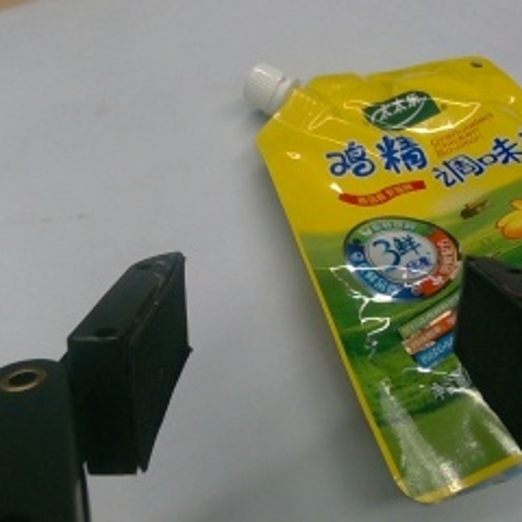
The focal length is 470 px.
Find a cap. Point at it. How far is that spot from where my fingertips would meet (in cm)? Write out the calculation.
Where the fingertips would meet: pixel (316, 292), depth ≈ 11.4 cm
Cap: pixel (268, 85), depth ≈ 23.1 cm
Ahead = object depth − fingertip depth = 23.1 − 11.4 = 11.7 cm
Right of the fingertips ≈ -1.3 cm
Down from the fingertips ≈ -9.3 cm
Straight-line distance = √(ahead² + right² + down²) = √(11.7² + (-1.3)² + (-9.3)²) = 15.0 cm
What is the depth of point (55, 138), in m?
0.226
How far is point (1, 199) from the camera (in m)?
0.204
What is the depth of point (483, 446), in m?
0.125
